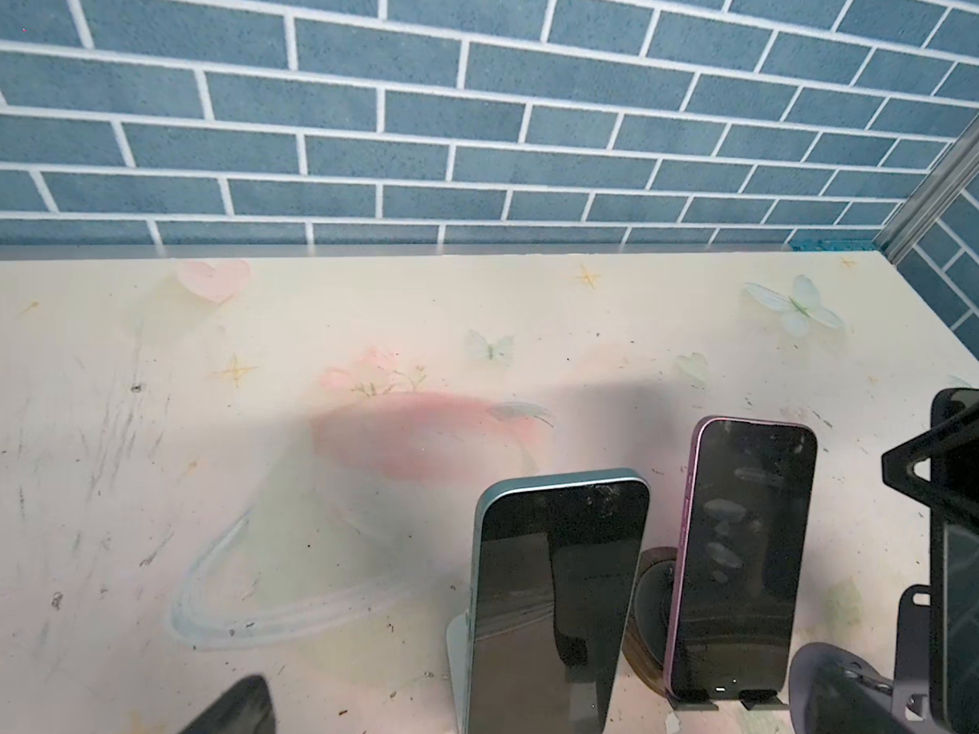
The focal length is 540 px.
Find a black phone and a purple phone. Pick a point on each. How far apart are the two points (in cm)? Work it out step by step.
Black phone: at (558, 527), depth ~ 20.5 cm
Purple phone: at (750, 457), depth ~ 28.4 cm
Offset across the image ~ 10.5 cm
Depth offset = 28.4 - 20.5 = 7.9 cm
Total distance = sqrt(offset across the image**2 + depth offset**2) = sqrt(10.5**2 + 7.9**2) = 13.1 cm
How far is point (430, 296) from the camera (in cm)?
47.4
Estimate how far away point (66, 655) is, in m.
0.27
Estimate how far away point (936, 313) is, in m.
0.72
